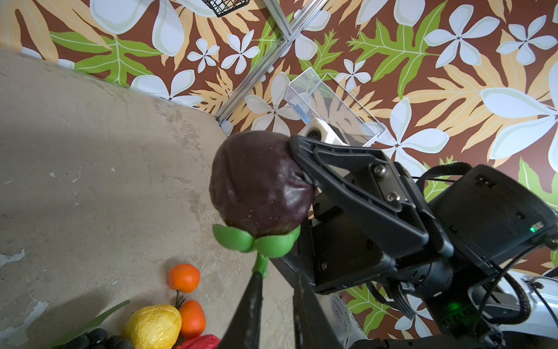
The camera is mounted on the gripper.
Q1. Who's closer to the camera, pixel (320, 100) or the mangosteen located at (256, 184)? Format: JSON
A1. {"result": "mangosteen located at (256, 184)"}

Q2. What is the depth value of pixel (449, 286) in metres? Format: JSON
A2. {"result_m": 0.176}

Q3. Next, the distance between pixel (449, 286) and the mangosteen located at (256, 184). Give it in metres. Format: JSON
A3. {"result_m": 0.207}

